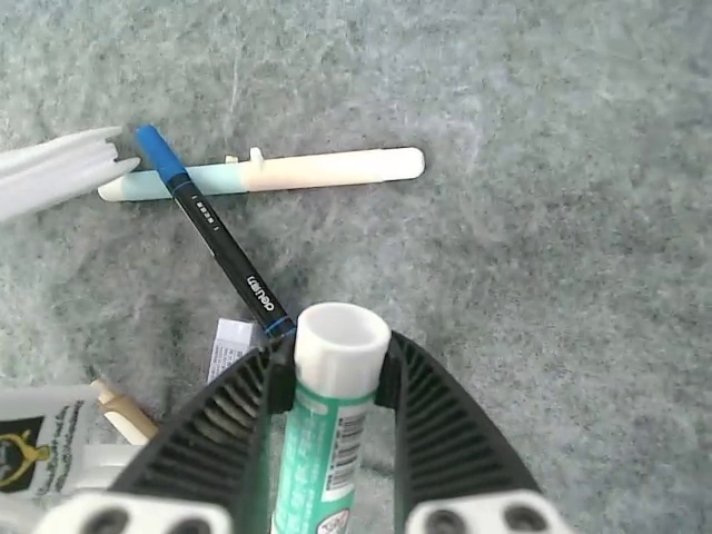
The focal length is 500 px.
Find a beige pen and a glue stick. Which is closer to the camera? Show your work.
Beige pen: at (122, 412), depth ≈ 21.9 cm
Glue stick: at (337, 401), depth ≈ 11.7 cm
Comparison: 11.7 < 21.9
Answer: glue stick
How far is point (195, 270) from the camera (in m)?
0.218
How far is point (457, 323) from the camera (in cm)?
18.4
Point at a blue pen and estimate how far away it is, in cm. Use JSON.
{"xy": [228, 255], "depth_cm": 20.0}
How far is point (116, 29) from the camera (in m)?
0.252
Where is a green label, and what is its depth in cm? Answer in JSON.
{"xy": [325, 427], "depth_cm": 12.0}
